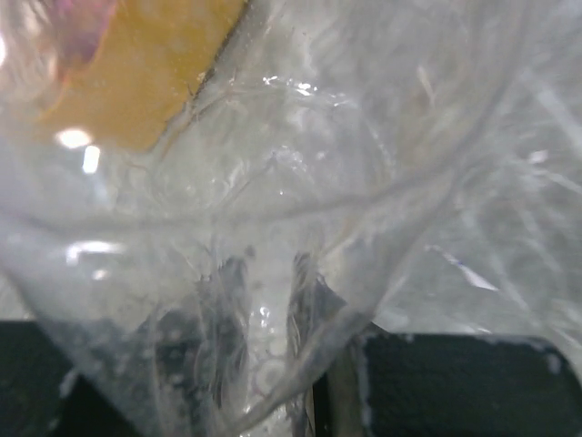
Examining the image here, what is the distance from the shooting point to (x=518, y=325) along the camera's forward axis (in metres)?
0.22

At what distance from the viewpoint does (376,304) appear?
0.26 meters

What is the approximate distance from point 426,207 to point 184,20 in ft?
0.72

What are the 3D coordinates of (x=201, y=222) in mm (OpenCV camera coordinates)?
(-75, 2, 304)

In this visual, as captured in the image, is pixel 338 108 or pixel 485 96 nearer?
pixel 485 96

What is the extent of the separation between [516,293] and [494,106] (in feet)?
0.41

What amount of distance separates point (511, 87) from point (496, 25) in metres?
0.05

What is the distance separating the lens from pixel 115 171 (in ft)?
1.09

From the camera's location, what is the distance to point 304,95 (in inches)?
11.33

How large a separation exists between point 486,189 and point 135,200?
0.29 m

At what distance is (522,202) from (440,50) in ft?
0.40

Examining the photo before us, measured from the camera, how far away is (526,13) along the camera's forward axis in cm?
23.6

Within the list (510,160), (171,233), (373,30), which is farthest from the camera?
(171,233)

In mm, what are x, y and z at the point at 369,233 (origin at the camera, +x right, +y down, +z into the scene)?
(59, 9, 263)

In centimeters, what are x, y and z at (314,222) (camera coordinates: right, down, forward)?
(1.9, 0.1, 27.6)

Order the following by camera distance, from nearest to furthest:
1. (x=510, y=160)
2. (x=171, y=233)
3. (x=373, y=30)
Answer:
(x=510, y=160) → (x=373, y=30) → (x=171, y=233)

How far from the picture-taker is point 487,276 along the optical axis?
0.23 meters

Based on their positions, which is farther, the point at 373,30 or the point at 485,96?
the point at 373,30

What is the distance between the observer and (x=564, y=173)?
0.728 feet

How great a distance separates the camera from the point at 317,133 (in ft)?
0.93

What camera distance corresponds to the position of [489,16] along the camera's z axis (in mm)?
243

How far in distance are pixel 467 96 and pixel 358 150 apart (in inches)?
3.25

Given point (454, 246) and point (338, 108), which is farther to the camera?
point (338, 108)
